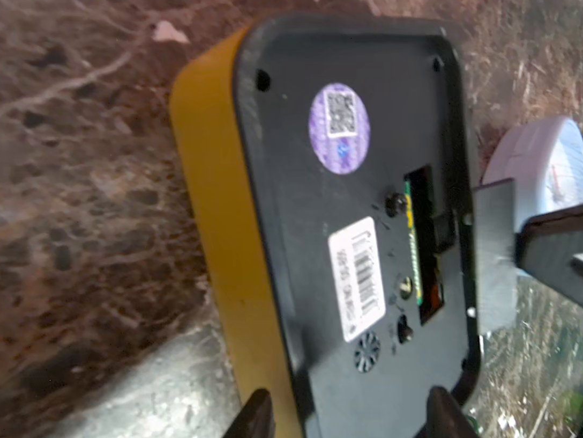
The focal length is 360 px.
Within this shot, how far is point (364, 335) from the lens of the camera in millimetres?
112

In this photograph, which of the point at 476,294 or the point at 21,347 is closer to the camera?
the point at 21,347

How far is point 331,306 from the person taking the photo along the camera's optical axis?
0.336 feet

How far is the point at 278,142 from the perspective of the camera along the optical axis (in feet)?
0.290

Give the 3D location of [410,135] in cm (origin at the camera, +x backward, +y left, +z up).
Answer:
(-11.8, -4.1, 2.7)

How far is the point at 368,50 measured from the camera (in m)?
0.104

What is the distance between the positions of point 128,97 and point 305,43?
5.0 cm

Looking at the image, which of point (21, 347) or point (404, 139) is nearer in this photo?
point (21, 347)

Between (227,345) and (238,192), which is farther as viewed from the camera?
(227,345)

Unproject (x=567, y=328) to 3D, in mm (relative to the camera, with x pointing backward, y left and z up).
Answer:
(-370, -314, -116)

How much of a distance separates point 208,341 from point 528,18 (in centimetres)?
30.7

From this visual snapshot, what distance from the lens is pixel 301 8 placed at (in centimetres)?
13.1

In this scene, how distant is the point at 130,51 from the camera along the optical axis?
10.3 cm

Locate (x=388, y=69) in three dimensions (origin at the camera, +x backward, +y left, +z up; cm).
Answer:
(-10.9, -3.1, 4.5)

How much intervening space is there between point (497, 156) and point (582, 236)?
12.9 centimetres

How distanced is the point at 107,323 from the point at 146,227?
0.025 meters

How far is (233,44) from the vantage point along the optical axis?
8.1 cm

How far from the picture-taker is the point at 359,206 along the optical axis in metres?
0.107

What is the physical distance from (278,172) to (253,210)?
0.037 feet

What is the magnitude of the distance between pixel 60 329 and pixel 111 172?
0.038 metres

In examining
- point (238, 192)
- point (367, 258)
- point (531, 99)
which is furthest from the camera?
point (531, 99)

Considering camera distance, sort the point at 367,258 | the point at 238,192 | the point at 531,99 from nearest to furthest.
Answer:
the point at 238,192, the point at 367,258, the point at 531,99

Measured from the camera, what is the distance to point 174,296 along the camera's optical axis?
115 millimetres
